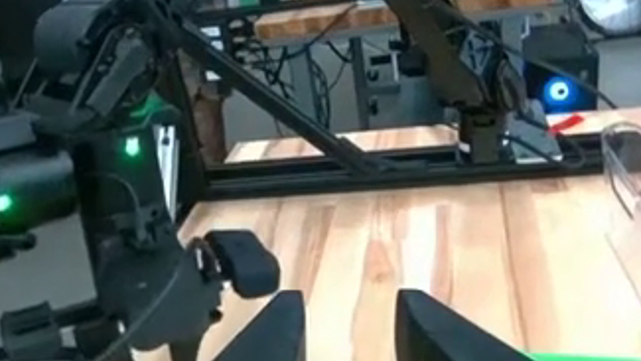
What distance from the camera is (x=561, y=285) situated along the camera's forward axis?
0.559 m

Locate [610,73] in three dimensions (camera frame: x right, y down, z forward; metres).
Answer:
(1.490, -0.545, 3.370)

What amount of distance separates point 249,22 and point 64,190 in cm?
152.4

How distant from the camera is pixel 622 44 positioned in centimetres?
375.6

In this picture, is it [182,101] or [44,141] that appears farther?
[182,101]

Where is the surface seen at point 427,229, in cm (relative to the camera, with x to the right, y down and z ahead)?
(11.1, 5.2, 67.8)

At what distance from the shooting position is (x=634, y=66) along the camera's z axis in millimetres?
3435

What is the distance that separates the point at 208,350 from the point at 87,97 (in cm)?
27.6

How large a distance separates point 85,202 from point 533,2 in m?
1.460

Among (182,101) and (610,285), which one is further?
(182,101)

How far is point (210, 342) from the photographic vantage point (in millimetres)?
565

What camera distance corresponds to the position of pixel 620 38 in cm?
378.3

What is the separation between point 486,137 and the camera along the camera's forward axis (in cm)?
73.7

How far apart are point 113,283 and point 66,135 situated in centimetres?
9.8

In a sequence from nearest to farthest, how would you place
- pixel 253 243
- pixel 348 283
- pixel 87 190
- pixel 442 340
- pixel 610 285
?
pixel 442 340, pixel 87 190, pixel 253 243, pixel 610 285, pixel 348 283

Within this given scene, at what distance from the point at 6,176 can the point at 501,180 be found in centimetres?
55.4

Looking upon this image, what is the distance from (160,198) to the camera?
1.340ft

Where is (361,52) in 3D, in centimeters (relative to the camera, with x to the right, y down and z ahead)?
(13.9, -43.6, 222.7)

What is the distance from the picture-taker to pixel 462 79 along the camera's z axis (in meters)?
0.687

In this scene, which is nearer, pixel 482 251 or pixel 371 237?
pixel 482 251

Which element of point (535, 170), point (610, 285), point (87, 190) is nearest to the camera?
point (87, 190)

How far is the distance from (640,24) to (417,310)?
4013 mm

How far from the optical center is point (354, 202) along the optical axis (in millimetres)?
760
